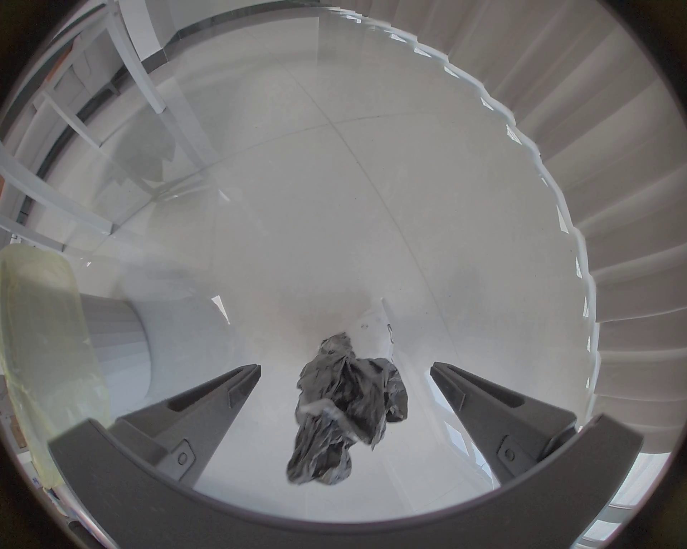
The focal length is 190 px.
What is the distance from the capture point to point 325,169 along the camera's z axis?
0.270 meters

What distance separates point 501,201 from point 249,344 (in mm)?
537

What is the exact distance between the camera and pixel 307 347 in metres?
0.226

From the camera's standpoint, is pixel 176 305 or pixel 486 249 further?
pixel 486 249

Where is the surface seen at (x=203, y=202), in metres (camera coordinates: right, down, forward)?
(-0.219, -0.112, 0.235)

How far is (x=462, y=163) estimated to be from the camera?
12.30 inches

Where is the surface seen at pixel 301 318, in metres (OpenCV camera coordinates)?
(-0.054, 0.056, 0.231)

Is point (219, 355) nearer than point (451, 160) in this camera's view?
Yes

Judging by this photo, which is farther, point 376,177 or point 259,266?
point 376,177

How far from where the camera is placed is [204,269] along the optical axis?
22.3cm

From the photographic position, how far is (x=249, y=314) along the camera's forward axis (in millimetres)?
223

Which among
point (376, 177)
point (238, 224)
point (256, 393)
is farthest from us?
point (376, 177)

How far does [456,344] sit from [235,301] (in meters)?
0.322

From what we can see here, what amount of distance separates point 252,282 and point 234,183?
6.37 inches

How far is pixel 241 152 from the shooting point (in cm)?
25.7

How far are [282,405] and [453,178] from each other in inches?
18.37

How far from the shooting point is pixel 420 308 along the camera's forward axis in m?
0.249

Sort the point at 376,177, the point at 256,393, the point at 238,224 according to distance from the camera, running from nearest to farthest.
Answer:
the point at 256,393
the point at 238,224
the point at 376,177

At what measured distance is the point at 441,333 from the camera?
0.246 metres

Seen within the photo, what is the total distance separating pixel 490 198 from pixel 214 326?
0.534m

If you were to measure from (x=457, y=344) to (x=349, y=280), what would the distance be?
7.61 inches

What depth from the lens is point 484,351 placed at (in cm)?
25.1

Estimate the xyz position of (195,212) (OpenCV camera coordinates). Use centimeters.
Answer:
(-22.8, -9.6, 23.1)
